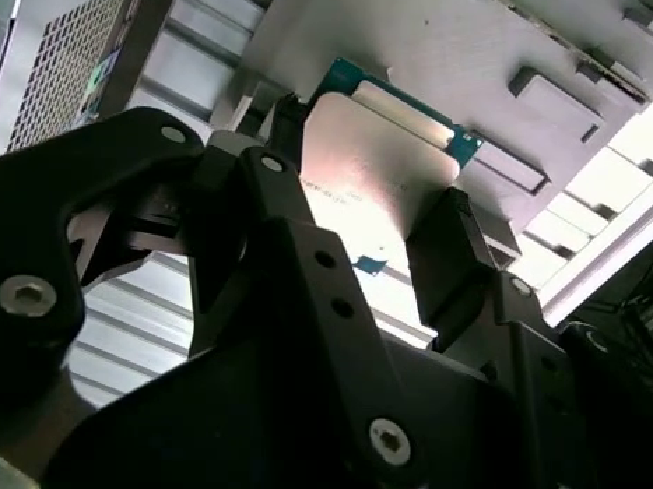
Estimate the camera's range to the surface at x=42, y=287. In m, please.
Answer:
It's about 0.067m away.
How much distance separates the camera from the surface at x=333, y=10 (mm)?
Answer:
About 296mm from the camera.
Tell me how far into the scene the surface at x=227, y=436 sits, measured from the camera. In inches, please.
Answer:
The camera is 2.5in from the surface at x=227, y=436.
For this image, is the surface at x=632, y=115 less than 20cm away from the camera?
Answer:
No.
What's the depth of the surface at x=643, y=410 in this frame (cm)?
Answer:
9.9cm.
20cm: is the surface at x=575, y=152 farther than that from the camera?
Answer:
Yes.
